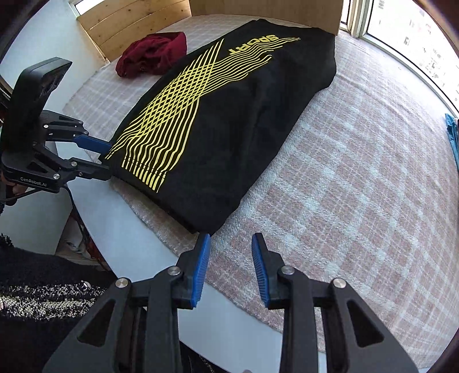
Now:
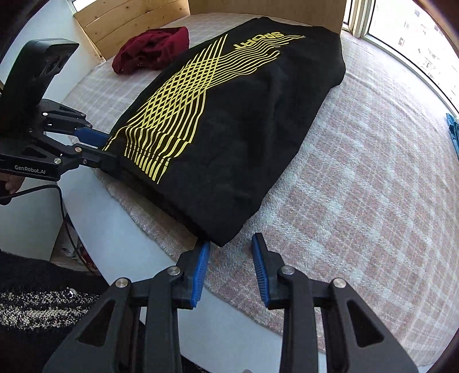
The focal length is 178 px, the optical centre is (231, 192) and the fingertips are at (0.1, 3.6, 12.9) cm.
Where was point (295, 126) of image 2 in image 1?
[276, 130]
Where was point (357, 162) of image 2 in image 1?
[337, 162]
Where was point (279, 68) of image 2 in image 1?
[269, 73]
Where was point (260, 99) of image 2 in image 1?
[248, 105]
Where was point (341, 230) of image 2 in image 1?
[316, 225]
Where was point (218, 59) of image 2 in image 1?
[213, 65]
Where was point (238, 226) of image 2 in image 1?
[223, 220]
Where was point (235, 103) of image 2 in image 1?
[224, 110]
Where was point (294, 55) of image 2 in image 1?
[287, 59]
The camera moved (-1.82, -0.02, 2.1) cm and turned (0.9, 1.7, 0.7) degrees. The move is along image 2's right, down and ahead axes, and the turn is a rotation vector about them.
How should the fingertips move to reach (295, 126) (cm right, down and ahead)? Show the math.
Match in image 1: (276, 130)
Lens distortion: too large to triangulate
Depth by eye ≈ 14.5 cm
Right of the camera ≈ 5.8 cm
Down from the camera ≈ -5.9 cm
From the fingertips = (right, down, depth) − fingertips = (5.8, -5.9, 14.5) − (0.1, 3.6, 12.9) = (5.7, -9.5, 1.6) cm
Would closing now pinch that exact spot? no
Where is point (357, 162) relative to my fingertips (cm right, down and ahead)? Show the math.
Match in image 1: (337, 162)
Lens distortion: too large to triangulate
Depth by eye ≈ 13.7 cm
Right of the camera ≈ 12.0 cm
Down from the camera ≈ -2.8 cm
From the fingertips = (right, down, depth) − fingertips = (12.0, -2.8, 13.7) − (0.1, 3.6, 12.9) = (11.9, -6.4, 0.8) cm
Would closing now pinch that exact spot? no
